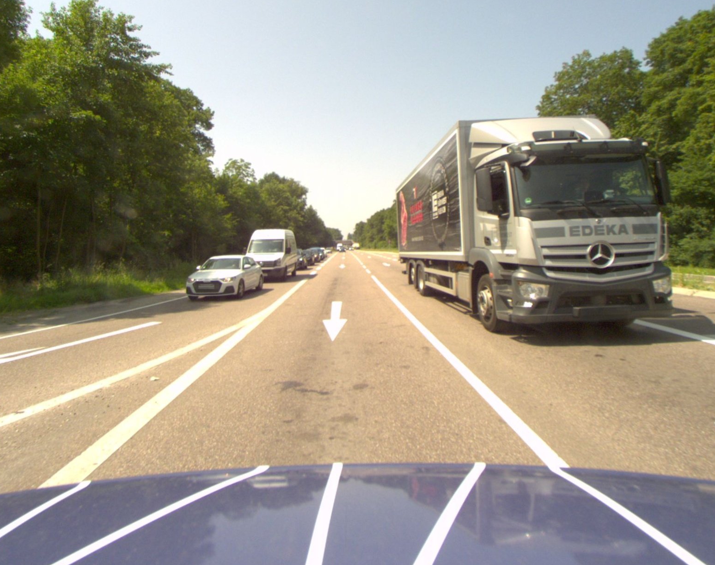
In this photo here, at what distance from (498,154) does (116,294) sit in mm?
13688

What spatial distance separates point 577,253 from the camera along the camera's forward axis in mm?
6361

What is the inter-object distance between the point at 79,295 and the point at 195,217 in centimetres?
2787

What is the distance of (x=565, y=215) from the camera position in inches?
246

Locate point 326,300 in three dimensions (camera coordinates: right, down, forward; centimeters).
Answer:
(-99, 53, 1333)

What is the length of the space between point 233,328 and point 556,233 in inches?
255

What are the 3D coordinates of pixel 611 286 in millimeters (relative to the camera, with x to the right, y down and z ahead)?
(3760, 46, 6448)

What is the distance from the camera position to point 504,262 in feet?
21.8

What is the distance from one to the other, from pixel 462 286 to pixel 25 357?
312 inches

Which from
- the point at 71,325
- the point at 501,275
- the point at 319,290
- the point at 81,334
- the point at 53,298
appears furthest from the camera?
the point at 319,290

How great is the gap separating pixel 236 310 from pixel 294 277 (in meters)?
11.9

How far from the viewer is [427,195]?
35.1 ft

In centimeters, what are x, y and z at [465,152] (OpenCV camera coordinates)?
(201, -243, 779)

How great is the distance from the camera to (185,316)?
35.7 feet

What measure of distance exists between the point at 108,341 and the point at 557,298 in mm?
7984

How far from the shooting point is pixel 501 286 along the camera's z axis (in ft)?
22.4

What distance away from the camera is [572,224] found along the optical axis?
6384 millimetres

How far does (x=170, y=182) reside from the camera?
25.2 metres

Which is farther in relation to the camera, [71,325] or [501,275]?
[71,325]

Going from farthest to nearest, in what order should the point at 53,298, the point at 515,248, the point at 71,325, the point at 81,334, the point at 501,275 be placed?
1. the point at 53,298
2. the point at 71,325
3. the point at 81,334
4. the point at 501,275
5. the point at 515,248

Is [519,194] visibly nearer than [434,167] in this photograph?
Yes

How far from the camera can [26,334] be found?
29.7ft
